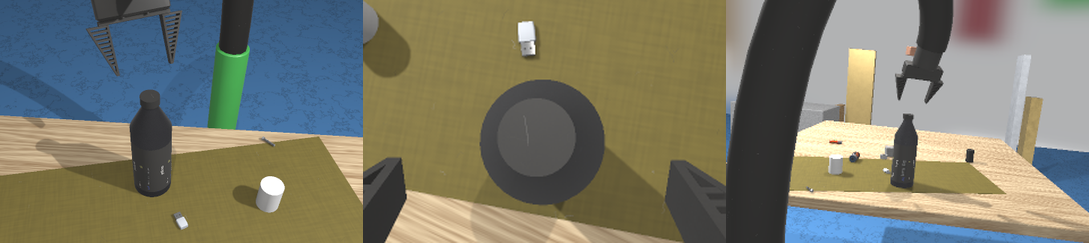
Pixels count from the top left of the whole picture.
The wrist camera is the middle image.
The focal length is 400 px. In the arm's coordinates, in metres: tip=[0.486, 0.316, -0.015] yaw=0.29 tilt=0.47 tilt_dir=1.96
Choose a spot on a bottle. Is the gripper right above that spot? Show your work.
Bottle: pixel (542, 142)
Going straight down, the gripper lands at: (541, 172)
Offset right in the picture ~ 0.000 m
Offset up in the picture ~ 0.011 m
Picture right, in the arm's axes = (cos(yaw), sin(yaw)) = (cos(0.29), sin(0.29)) = (0.958, 0.286)
Picture up, in the arm's axes = (-sin(yaw), cos(yaw)) = (-0.286, 0.958)
Move = offset right * picture right + offset up * picture up = 0.000 * (0.958, 0.286) + 0.011 * (-0.286, 0.958) = (-0.003, 0.011) m
Target = tip + move = (0.486, 0.316) + (-0.003, 0.011) = (0.483, 0.327) m
Length of the move = sqrt((-0.003)**2 + 0.011**2) = 0.011 m
Lined up (within 0.02 m)? 0.011 < 0.02, so yes
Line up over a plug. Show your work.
Plug: pixel (526, 37)
Going straight down, the gripper lands at: (541, 172)
Offset right in the picture ~ -0.022 m
Offset up in the picture ~ 0.108 m
Picture right, in the arm's axes = (cos(yaw), sin(yaw)) = (cos(0.29), sin(0.29)) = (0.958, 0.286)
Picture up, in the arm's axes = (-sin(yaw), cos(yaw)) = (-0.286, 0.958)
Move = offset right * picture right + offset up * picture up = -0.022 * (0.958, 0.286) + 0.108 * (-0.286, 0.958) = (-0.052, 0.097) m
Target = tip + move = (0.486, 0.316) + (-0.052, 0.097) = (0.434, 0.413) m
Length of the move = sqrt((-0.052)**2 + 0.097**2) = 0.110 m
Lined up before moving (within 0.02 m)? 0.110 >= 0.02, so no
